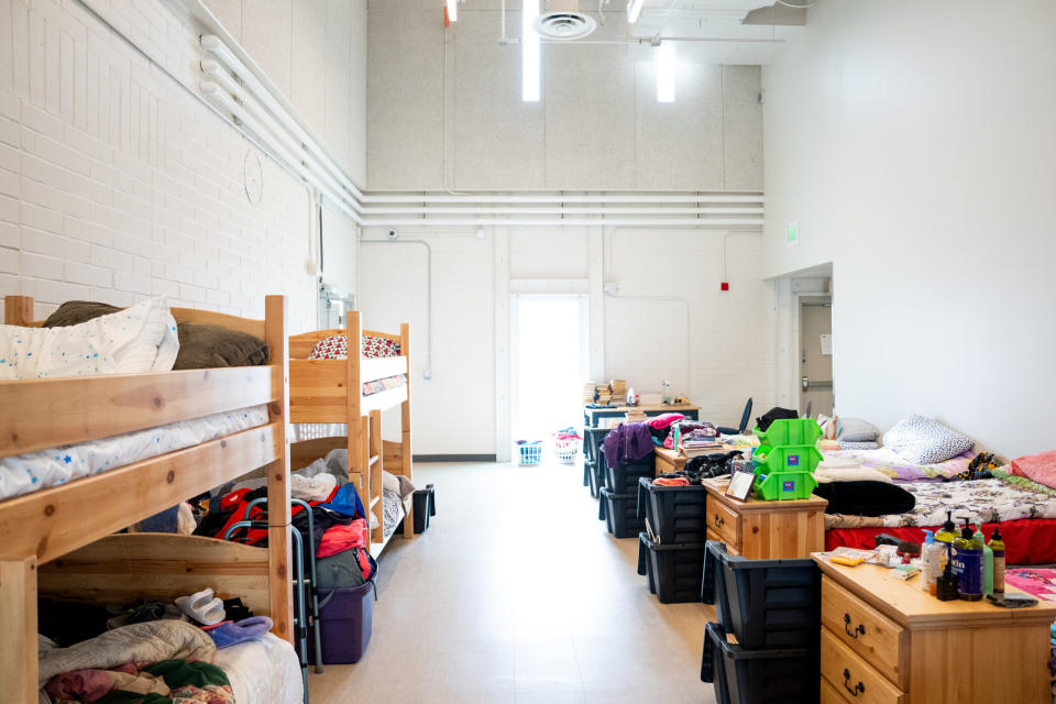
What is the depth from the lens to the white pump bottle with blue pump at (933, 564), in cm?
205.9
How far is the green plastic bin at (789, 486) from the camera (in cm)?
318.9
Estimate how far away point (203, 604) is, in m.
2.301
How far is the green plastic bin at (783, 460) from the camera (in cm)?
315.8
